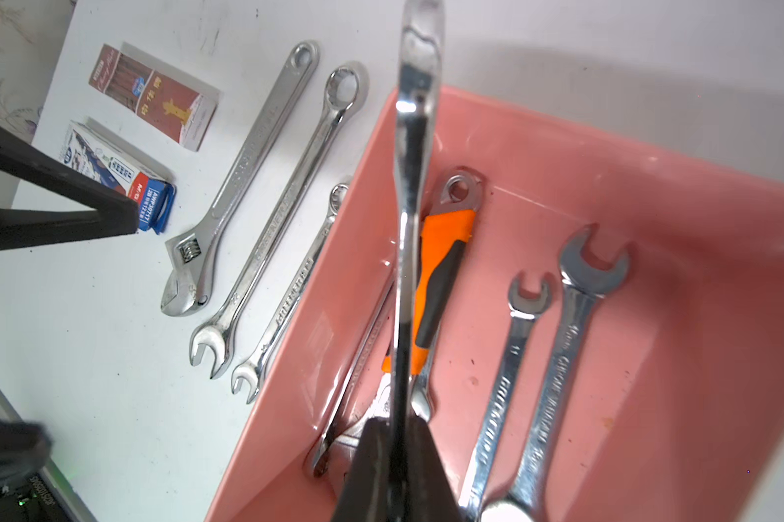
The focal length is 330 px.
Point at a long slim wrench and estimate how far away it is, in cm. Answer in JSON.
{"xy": [215, 333], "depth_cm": 27.6}
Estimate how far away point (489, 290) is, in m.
0.200
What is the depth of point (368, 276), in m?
0.199
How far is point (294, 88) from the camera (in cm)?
27.3
